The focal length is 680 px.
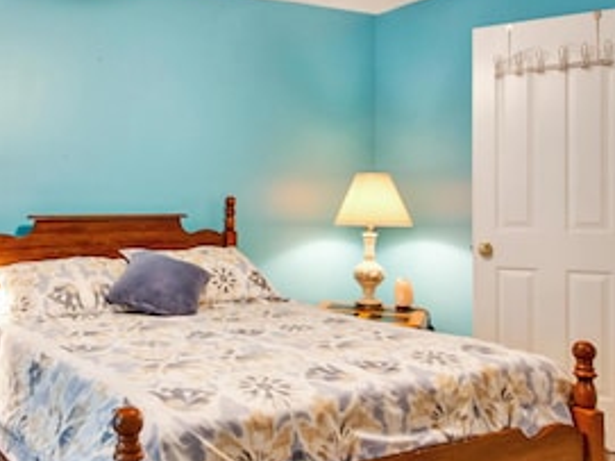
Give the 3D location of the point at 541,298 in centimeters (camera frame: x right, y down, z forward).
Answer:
(116, 35, 390)

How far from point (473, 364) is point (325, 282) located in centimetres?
256

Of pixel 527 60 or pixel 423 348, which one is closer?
pixel 423 348

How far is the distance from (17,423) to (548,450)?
66.9 inches

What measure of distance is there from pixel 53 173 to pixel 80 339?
1.45 m

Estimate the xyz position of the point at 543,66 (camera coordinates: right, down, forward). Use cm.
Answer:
(117, -85, 382)

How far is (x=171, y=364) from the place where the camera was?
213 centimetres

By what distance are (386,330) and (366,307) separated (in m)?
1.39

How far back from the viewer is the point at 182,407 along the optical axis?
5.58ft

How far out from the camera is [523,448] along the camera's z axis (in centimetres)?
223

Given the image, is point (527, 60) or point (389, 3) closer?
point (527, 60)

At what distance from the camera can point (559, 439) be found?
2335mm

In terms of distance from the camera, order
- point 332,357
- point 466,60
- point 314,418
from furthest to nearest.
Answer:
1. point 466,60
2. point 332,357
3. point 314,418

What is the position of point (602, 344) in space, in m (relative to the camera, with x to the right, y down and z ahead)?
(1.39, 0.55, 3.77)

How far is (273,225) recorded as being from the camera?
452 centimetres

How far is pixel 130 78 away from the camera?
3.86m

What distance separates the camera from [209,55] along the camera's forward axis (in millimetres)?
4204

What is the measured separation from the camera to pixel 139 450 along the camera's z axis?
4.87 ft

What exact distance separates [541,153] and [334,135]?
4.62ft

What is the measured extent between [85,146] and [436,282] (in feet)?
7.90

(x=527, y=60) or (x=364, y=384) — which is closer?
(x=364, y=384)

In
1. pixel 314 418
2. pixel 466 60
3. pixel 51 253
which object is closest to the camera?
pixel 314 418

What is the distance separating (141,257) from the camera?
324 centimetres
